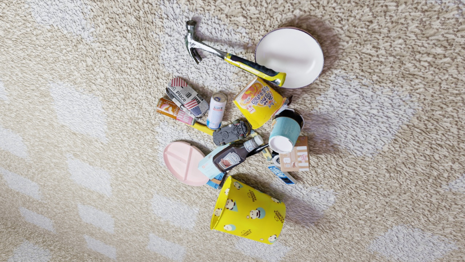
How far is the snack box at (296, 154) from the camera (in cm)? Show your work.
Edges: (300, 136), (299, 171)
True size across the view ≈ 11.9 cm
Size in pixels = √((300 − 299)² + (171 − 136)²) = 35 px
Focal length ≈ 330 px
Depth = focal length × true size ÷ size in pixels = 330 × 11.9 ÷ 35 = 112.2 cm
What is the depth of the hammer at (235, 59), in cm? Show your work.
Edges: (186, 27), (283, 84)
True size across the view ≈ 32.4 cm
Size in pixels = √((283 − 186)² + (84 − 27)²) = 113 px
Depth = focal length × true size ÷ size in pixels = 330 × 32.4 ÷ 113 = 94.6 cm
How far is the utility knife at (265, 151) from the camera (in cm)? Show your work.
Edges: (251, 130), (270, 160)
True size across the view ≈ 13.0 cm
Size in pixels = √((270 − 251)² + (160 − 130)²) = 36 px
Depth = focal length × true size ÷ size in pixels = 330 × 13.0 ÷ 36 = 119.2 cm
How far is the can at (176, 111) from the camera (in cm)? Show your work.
Edges: (156, 104), (195, 120)
True size across the view ≈ 15.2 cm
Size in pixels = √((195 − 156)² + (120 − 104)²) = 42 px
Depth = focal length × true size ÷ size in pixels = 330 × 15.2 ÷ 42 = 119.4 cm
